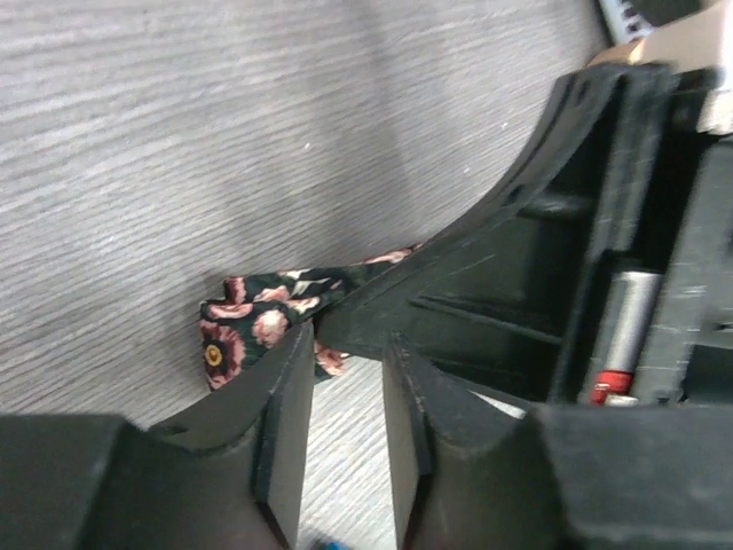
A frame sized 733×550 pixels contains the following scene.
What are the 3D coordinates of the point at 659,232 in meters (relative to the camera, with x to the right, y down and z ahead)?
(0.077, -0.011, 0.132)

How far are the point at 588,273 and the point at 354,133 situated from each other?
110 mm

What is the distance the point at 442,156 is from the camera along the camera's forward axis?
0.241 meters

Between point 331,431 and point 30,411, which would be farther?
point 331,431

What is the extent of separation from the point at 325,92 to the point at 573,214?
10.6cm

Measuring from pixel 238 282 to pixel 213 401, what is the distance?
0.080 metres

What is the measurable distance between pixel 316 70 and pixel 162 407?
0.134 m

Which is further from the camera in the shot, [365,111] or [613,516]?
[365,111]

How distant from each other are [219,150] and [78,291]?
62 mm

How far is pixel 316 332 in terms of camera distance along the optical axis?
0.571 feet

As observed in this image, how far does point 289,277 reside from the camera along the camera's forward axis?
177 millimetres

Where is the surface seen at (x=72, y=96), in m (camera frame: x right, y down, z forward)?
(-0.082, -0.050, 0.134)

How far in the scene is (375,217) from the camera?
0.213m

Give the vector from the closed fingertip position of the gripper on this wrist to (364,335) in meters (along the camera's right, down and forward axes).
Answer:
(0.006, 0.002, 0.020)

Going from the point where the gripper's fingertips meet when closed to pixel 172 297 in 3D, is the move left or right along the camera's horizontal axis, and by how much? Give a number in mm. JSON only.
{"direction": "left", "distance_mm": 54}

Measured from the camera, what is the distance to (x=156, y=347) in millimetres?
151

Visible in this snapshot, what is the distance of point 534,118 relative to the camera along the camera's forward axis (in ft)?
0.977

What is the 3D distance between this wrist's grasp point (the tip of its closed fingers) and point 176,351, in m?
0.054

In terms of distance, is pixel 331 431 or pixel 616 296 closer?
pixel 616 296

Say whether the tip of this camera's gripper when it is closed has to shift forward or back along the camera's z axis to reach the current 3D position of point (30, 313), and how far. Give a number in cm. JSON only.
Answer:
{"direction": "back", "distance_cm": 2.0}

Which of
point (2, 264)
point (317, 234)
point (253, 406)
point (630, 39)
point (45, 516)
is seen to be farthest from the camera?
point (630, 39)

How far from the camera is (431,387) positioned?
0.094 meters

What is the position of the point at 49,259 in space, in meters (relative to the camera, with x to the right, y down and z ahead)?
(-0.086, -0.004, 0.131)

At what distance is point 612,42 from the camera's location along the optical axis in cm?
36.7

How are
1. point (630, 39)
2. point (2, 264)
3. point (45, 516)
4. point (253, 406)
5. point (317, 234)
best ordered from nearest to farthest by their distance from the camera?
1. point (45, 516)
2. point (253, 406)
3. point (2, 264)
4. point (317, 234)
5. point (630, 39)

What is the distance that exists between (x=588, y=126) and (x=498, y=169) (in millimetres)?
148

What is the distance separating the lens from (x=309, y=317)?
17.6 cm
